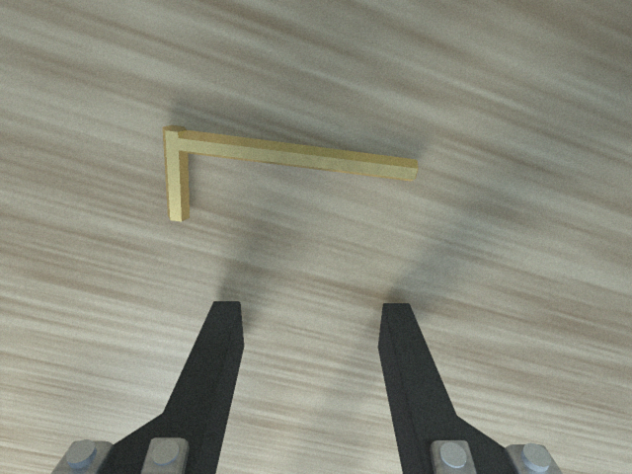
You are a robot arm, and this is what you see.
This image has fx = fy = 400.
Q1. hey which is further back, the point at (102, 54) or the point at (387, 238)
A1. point at (387, 238)

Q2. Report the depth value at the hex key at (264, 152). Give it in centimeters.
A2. 9.0

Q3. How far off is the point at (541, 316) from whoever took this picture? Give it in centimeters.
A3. 12.1

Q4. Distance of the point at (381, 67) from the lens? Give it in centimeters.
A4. 8.5

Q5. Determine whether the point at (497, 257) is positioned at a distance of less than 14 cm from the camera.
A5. Yes

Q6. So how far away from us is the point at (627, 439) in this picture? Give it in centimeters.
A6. 15.2

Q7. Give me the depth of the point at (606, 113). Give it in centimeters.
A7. 9.0

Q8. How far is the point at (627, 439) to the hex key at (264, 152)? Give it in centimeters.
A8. 17.5

